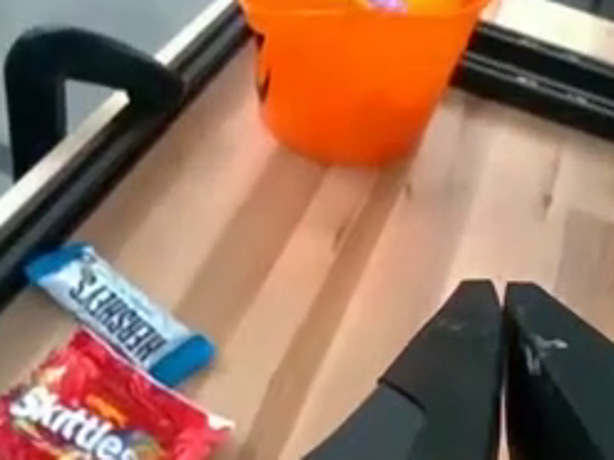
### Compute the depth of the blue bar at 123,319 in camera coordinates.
Approximately 37.4 cm.

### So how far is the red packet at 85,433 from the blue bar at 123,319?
Straight line: 5.5 cm.

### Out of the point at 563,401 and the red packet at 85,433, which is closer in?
The point at 563,401 is the nearer one.

